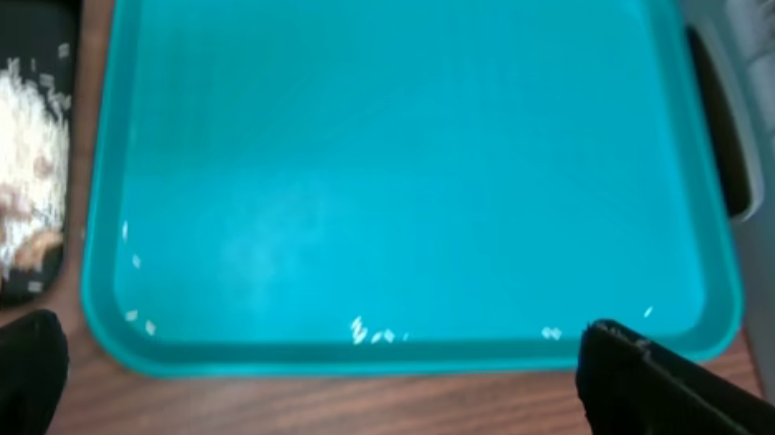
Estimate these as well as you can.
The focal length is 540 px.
How far is the teal tray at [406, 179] displaced sideways from the gripper fingers in metres? Reply in plain English.
The left-right offset of the teal tray with respect to the end effector is 0.051 metres right.
Along the tool's pointing axis, how far past the tip is the teal tray in metres? Reply in plain English.
Along where the gripper points, the separation between its tips and the teal tray is 0.224 metres.
